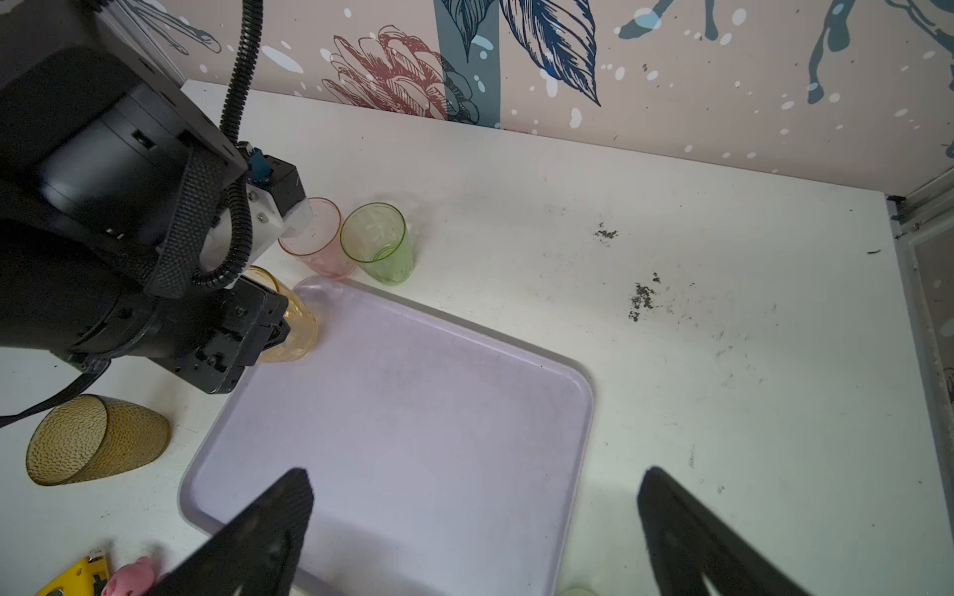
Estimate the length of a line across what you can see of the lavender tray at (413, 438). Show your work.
Physical size ≈ 38.7 cm
Edges: (227, 402), (568, 525)
Apparent size = √((568 − 227)² + (525 − 402)²) = 363 px
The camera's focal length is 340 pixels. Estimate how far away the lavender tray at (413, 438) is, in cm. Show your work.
Depth = focal length × physical size / apparent size = 340 × 38.7 / 363 = 36.2 cm
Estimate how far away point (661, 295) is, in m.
0.40
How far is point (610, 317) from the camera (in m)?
0.40
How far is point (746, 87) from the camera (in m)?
0.40
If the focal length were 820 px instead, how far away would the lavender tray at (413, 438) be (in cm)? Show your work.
Depth = focal length × physical size / apparent size = 820 × 38.7 / 363 = 87.4 cm
